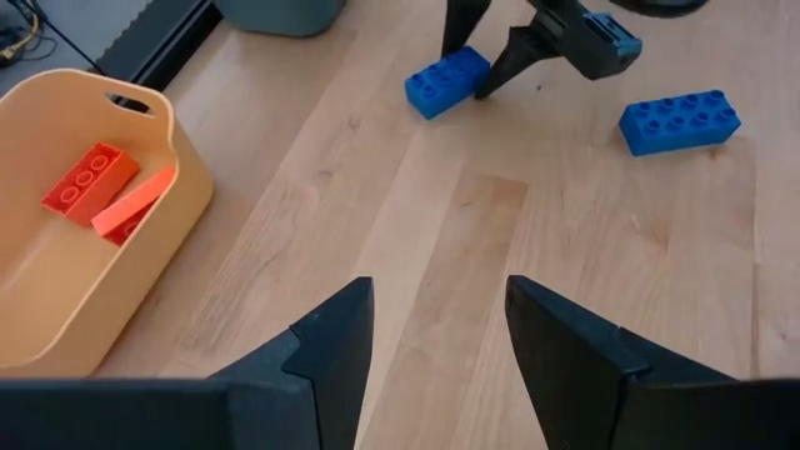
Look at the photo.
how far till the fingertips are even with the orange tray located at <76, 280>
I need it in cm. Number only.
16.6

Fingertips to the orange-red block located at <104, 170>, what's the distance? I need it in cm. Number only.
32.4

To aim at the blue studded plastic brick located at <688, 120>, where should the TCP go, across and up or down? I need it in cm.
18.0 right / 3.2 up

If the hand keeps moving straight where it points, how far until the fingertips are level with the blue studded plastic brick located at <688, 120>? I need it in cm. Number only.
18.1

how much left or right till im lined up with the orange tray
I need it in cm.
25.1 left

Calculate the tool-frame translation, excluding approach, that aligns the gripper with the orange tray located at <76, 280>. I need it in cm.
25.1 left / 8.1 down

